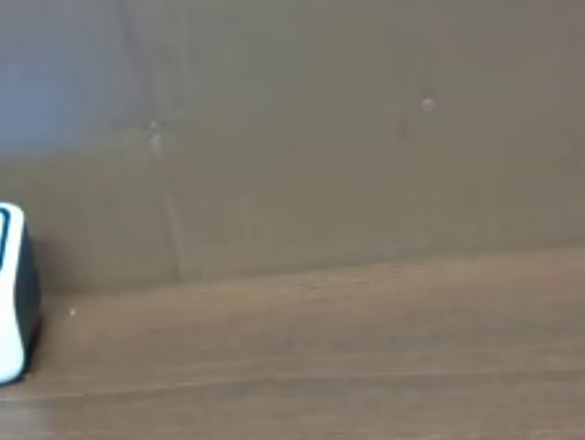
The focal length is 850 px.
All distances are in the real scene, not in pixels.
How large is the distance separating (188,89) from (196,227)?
0.105 m

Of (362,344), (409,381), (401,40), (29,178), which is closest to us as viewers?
(409,381)

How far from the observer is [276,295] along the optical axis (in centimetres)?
61.4

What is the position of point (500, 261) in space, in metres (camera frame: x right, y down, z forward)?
(0.145, 0.031, 0.617)

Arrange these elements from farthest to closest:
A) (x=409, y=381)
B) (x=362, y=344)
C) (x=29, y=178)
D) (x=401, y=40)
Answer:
(x=29, y=178) → (x=401, y=40) → (x=362, y=344) → (x=409, y=381)

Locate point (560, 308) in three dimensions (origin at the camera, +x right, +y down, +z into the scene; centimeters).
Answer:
(16.5, 5.6, 54.2)

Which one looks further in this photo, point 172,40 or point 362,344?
point 172,40

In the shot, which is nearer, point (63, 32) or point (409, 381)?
point (409, 381)

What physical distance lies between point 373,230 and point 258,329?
0.126m

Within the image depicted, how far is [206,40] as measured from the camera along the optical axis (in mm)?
598

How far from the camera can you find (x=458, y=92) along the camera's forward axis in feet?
1.963

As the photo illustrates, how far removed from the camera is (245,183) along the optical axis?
63.2 centimetres

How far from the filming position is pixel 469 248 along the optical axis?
637 millimetres

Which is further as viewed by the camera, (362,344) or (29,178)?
(29,178)

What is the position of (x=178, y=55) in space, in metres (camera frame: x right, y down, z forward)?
(-0.082, -0.114, 0.603)

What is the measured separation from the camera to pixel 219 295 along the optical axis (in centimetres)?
62.7

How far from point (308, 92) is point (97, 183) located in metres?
0.174

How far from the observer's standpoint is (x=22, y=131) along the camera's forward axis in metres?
0.631

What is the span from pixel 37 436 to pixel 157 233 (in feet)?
0.719

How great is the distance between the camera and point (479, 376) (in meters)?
0.478

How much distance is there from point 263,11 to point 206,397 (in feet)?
0.866

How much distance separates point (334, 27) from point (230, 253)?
0.183 metres

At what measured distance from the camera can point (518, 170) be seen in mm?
614
